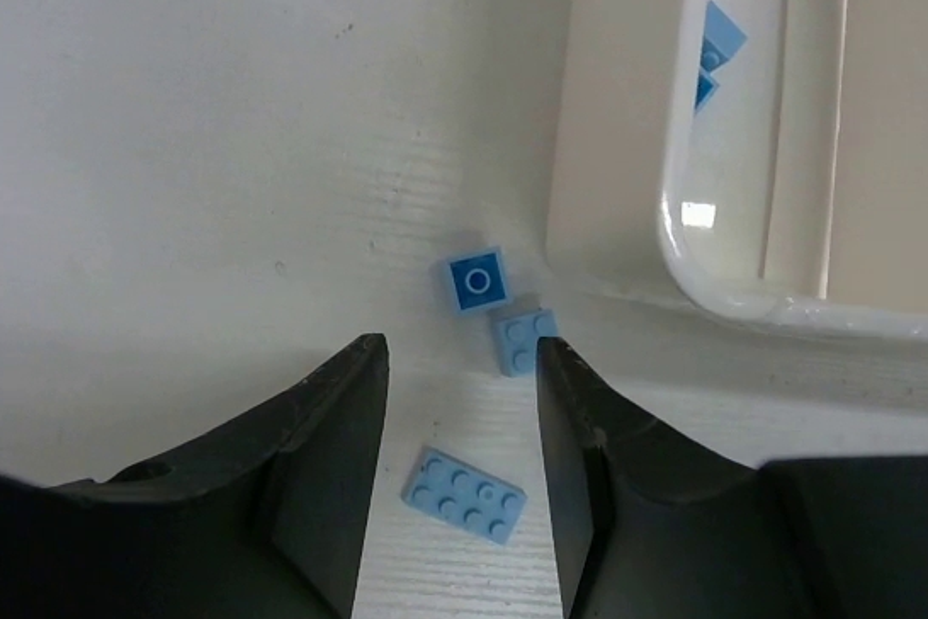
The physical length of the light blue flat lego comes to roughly three centimetres.
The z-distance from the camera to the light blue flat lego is eighteen centimetres.
